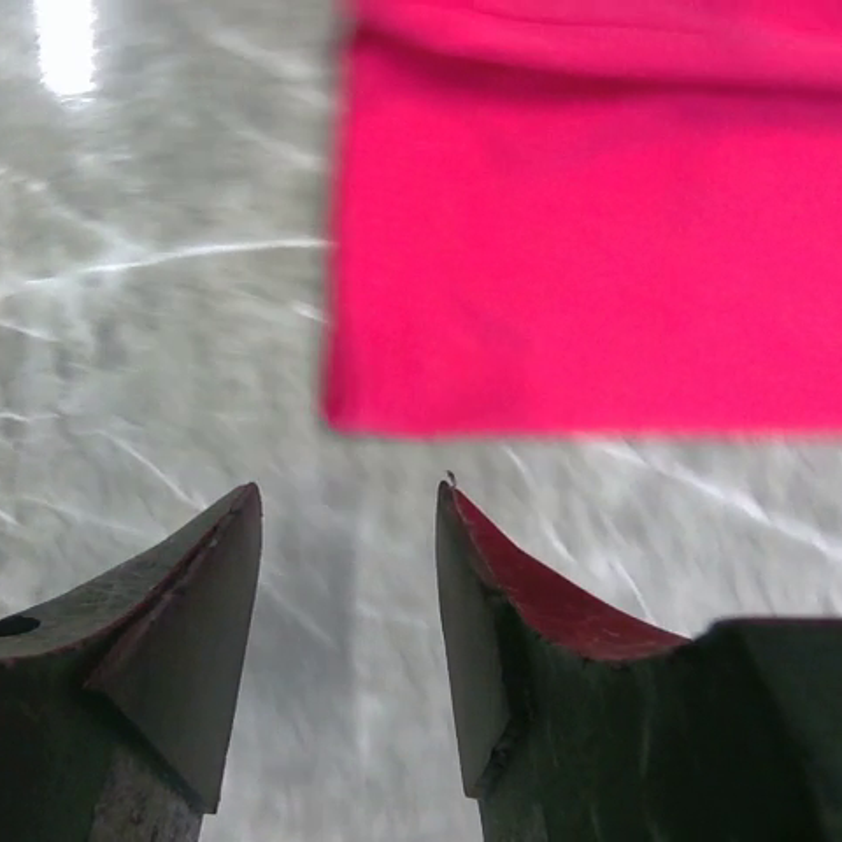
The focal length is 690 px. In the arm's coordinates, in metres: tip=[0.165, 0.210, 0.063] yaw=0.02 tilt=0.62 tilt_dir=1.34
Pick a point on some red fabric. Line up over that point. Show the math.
Red fabric: pixel (630, 214)
Going straight down, the gripper lands at: (322, 433)
Error right in the picture ≈ 0.087 m
Error up in the picture ≈ 0.060 m
Picture right, in the arm's axes = (cos(yaw), sin(yaw)) = (cos(0.02), sin(0.02)) = (1.000, 0.020)
Picture up, in the arm's axes = (-sin(yaw), cos(yaw)) = (-0.020, 1.000)
Move = error right × picture right + error up × picture up = 0.087 × (1.000, 0.020) + 0.060 × (-0.020, 1.000) = (0.086, 0.062) m
New position = tip + move = (0.165, 0.210) + (0.086, 0.062) = (0.251, 0.272) m
Length of the move = √(0.086² + 0.062²) = 0.106 m
Lined up already (within 0.02 m)? 0.106 ≥ 0.02, so no
